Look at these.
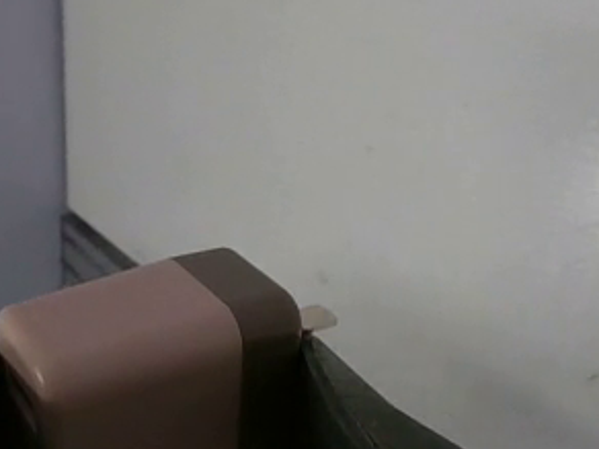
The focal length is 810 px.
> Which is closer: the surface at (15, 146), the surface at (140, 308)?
Should be the surface at (140, 308).
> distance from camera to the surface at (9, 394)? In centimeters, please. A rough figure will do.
It's about 12 cm away.
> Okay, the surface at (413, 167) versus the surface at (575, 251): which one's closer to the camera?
The surface at (575, 251), I think.
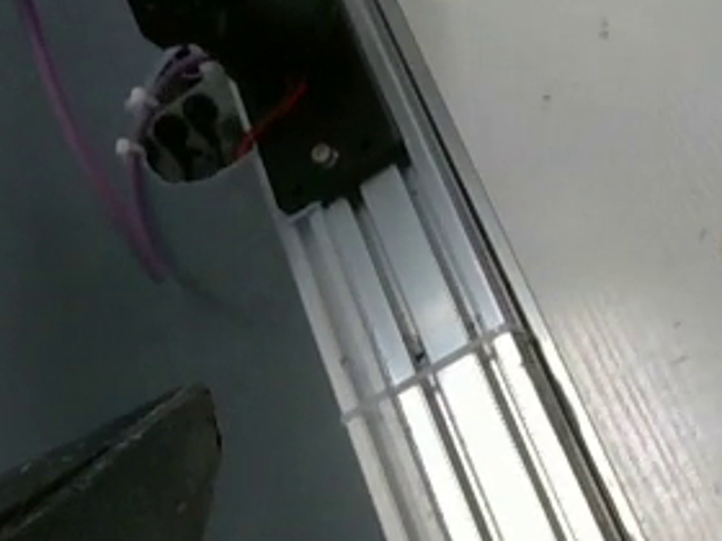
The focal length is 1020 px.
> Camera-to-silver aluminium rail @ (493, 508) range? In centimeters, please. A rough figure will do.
Maybe 41 cm.
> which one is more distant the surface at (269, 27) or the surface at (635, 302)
I'd go with the surface at (269, 27).
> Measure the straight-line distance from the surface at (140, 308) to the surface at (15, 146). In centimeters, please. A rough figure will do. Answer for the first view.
approx 65 cm
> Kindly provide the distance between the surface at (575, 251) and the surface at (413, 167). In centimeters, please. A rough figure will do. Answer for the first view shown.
It's about 9 cm.
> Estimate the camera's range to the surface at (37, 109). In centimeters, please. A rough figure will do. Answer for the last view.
That's 65 cm.
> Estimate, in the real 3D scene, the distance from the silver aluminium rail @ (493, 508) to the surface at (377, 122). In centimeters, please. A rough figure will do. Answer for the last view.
About 19 cm.
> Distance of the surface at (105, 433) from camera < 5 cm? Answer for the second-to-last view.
no
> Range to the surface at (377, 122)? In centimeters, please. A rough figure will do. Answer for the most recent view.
Maybe 50 cm.
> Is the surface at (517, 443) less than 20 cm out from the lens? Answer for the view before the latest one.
no
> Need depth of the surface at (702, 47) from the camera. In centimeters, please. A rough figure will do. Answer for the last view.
Roughly 42 cm.
